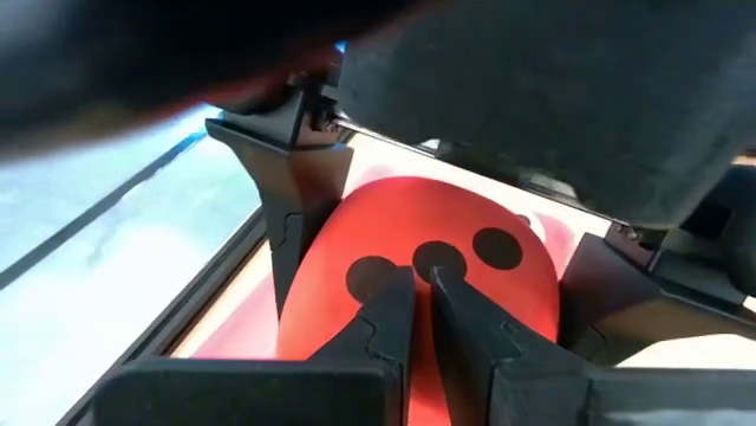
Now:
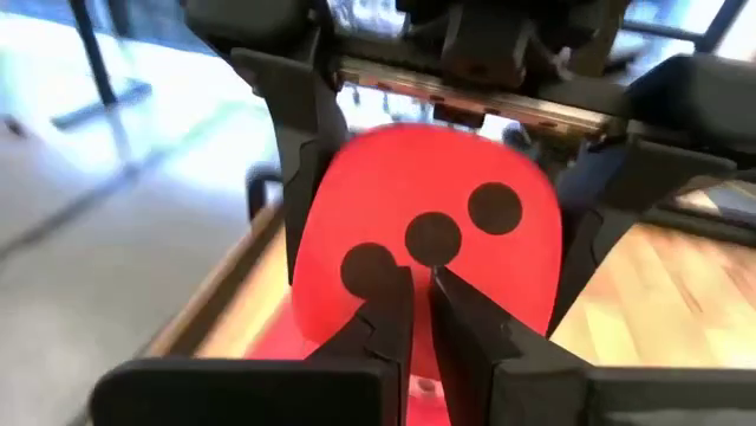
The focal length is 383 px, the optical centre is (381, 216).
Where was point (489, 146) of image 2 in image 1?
moved
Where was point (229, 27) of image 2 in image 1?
moved
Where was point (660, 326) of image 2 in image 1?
out of view
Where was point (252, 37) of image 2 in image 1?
moved
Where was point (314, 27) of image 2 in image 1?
moved
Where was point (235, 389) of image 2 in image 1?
on the gripper
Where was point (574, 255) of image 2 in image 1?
moved
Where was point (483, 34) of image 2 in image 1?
moved
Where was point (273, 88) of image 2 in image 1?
moved
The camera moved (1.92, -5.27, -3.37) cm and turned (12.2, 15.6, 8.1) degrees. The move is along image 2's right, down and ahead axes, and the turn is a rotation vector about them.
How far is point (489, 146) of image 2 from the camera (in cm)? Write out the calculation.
Match in image 1: it moved, so can't triangulate
Depth ≈ 10.4 cm
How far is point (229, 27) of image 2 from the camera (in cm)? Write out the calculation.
Match in image 1: it moved, so can't triangulate
Depth ≈ 9.8 cm
